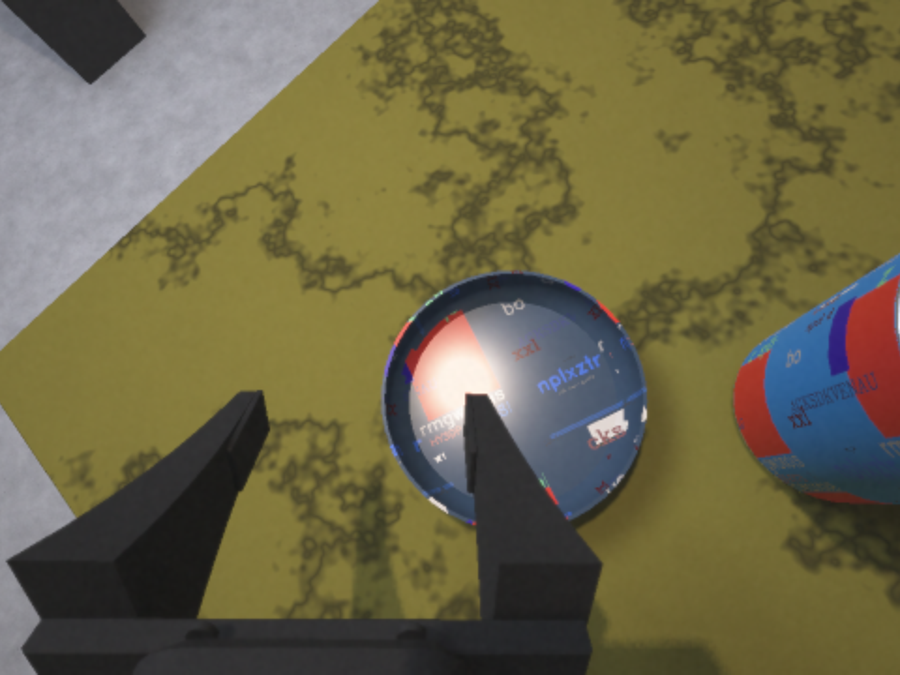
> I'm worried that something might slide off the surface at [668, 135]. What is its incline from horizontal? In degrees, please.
About 0°.
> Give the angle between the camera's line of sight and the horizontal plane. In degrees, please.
About 71°.
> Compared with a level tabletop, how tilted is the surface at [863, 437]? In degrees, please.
About 90°.
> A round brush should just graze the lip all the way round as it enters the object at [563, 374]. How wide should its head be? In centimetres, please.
About 11 centimetres.
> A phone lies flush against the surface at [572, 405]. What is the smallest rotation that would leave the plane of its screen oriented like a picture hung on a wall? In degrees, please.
About 90°.
